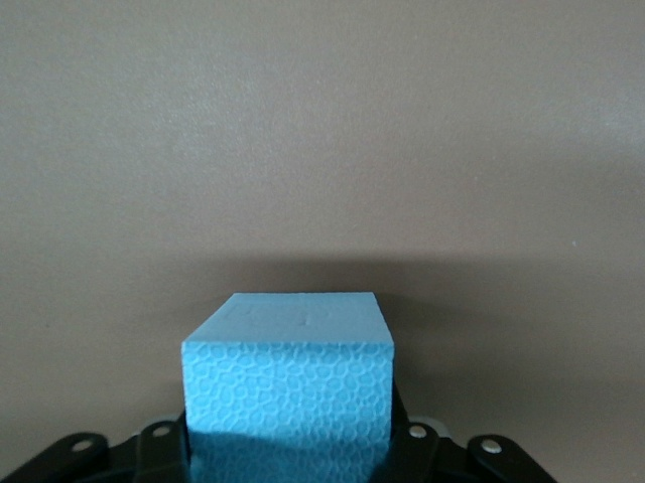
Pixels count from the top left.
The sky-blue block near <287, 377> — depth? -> 4.2 in.
